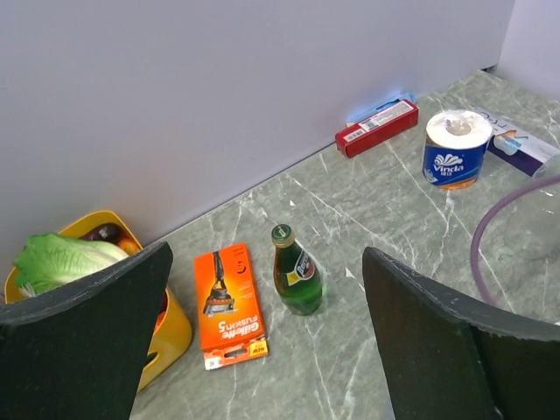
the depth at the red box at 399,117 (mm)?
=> Around 734 millimetres
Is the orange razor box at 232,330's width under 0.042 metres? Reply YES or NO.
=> NO
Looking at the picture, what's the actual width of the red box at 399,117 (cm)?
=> Around 5.7 centimetres
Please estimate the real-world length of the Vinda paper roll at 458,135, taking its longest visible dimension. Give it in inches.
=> Around 5.4 inches
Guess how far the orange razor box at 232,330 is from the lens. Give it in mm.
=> Around 530 millimetres
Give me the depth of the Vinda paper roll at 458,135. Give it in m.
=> Around 0.581 metres
